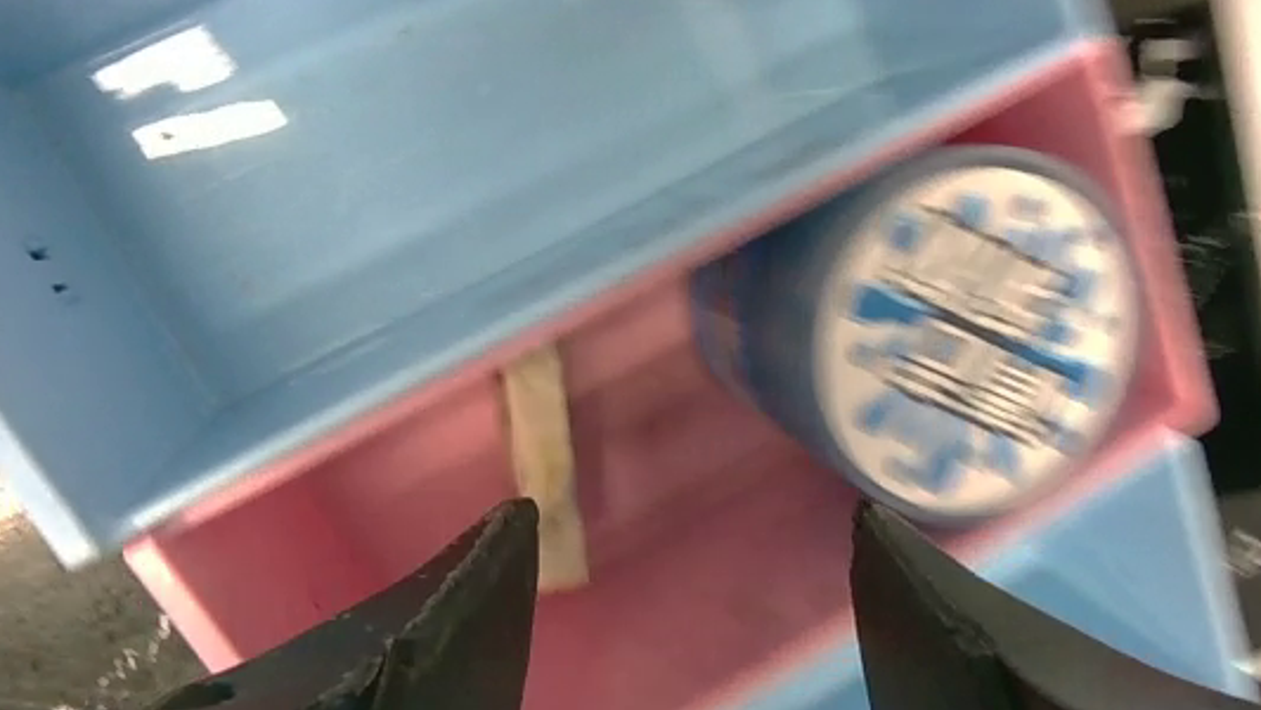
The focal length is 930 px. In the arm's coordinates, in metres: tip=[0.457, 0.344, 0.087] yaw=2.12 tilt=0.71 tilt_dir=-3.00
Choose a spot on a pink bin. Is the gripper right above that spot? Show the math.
Pink bin: pixel (715, 524)
Going straight down, the gripper lands at: (595, 424)
Gap right in the picture ≈ 0.023 m
Gap up in the picture ≈ -0.021 m
Picture right, in the arm's axes = (cos(yaw), sin(yaw)) = (cos(2.12), sin(2.12)) = (-0.522, 0.853)
Picture up, in the arm's axes = (-sin(yaw), cos(yaw)) = (-0.853, -0.522)
Move = gap right × picture right + gap up × picture up = 0.023 × (-0.522, 0.853) + (-0.021) × (-0.853, -0.522) = (0.006, 0.031) m
New position = tip + move = (0.457, 0.344) + (0.006, 0.031) = (0.463, 0.375) m
Length of the move = √(0.006² + 0.031²) = 0.032 m
Lined up (within 0.02 m)? 0.032 ≥ 0.02, so no
